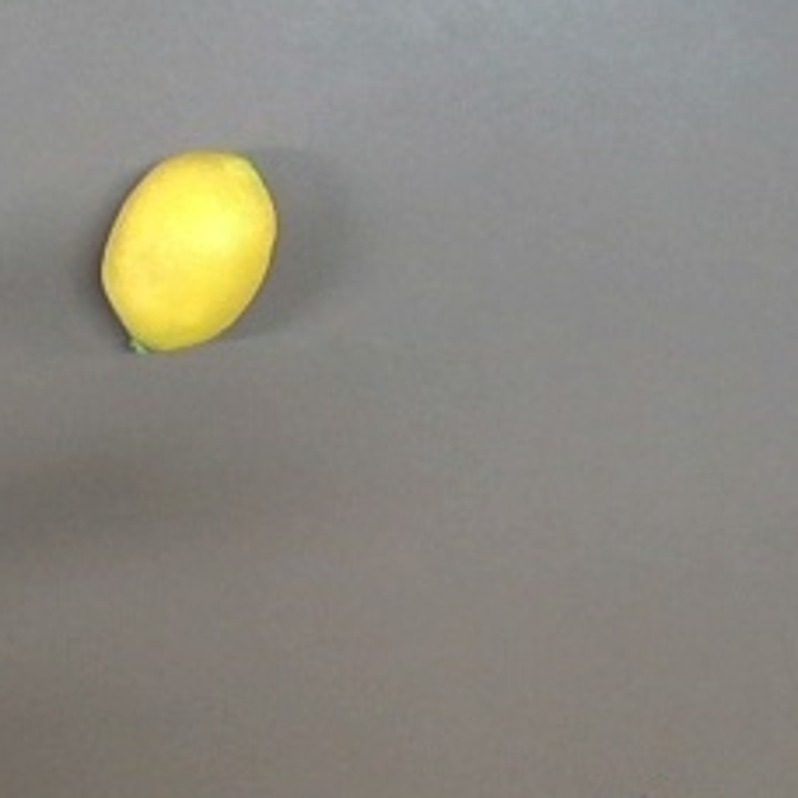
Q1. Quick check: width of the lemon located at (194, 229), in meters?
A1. Around 0.065 m.

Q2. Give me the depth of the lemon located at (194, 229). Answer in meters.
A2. Around 0.522 m.

